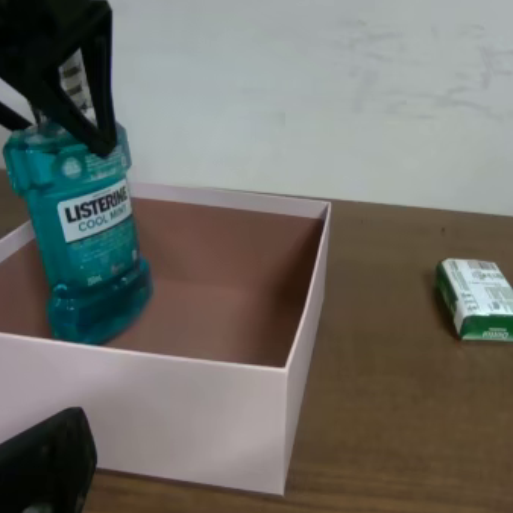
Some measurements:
<question>In this photo, is the gripper on the right or the left side of the teal mouthwash bottle?</question>
<answer>right</answer>
<question>Would the gripper's fingertips be short of the teal mouthwash bottle after a 300 millimetres push forward? Answer yes or no.</question>
<answer>no</answer>
